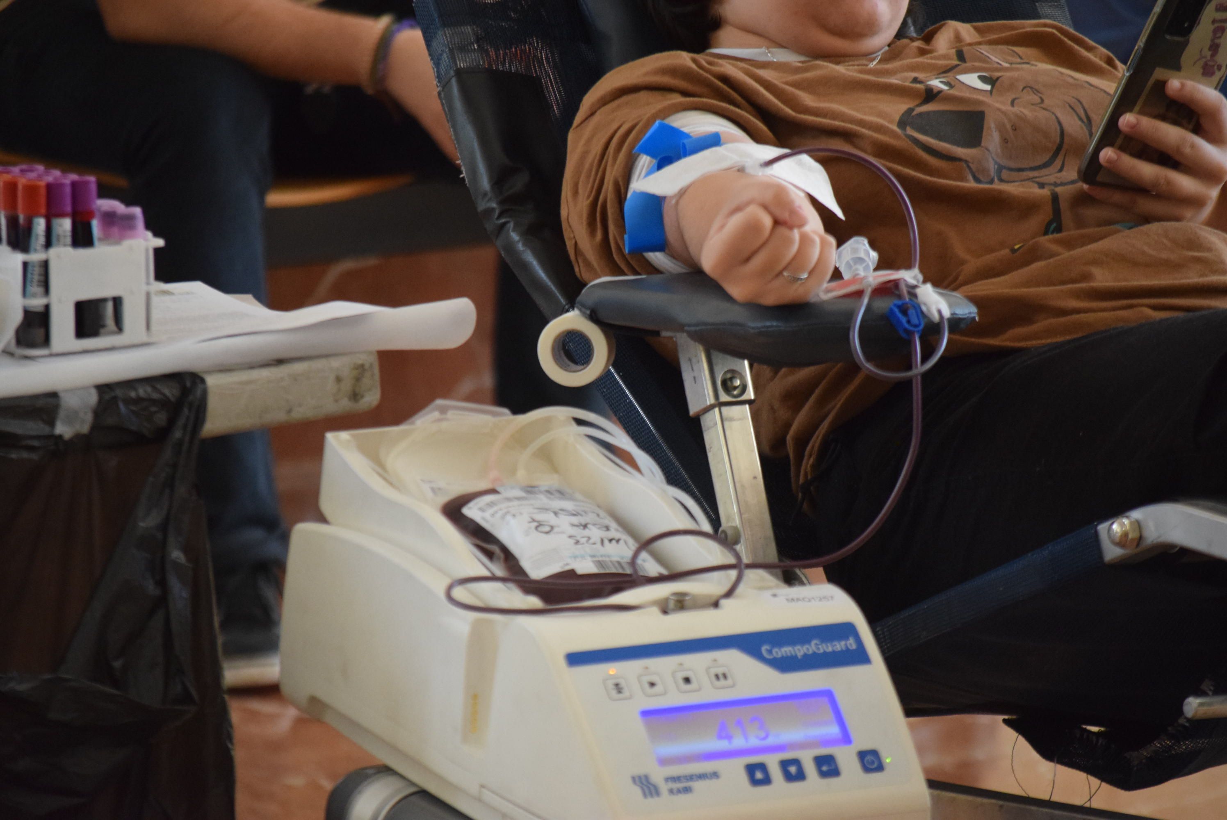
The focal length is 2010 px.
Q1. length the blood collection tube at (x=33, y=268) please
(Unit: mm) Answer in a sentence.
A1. Based on the photo, the length of the blood collection tube at (x=33, y=268) is estimated at 102 mm.

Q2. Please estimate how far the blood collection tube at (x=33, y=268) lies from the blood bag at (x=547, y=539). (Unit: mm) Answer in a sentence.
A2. The distance from the blood collection tube at (x=33, y=268) to the blood bag at (x=547, y=539) is 355 mm.

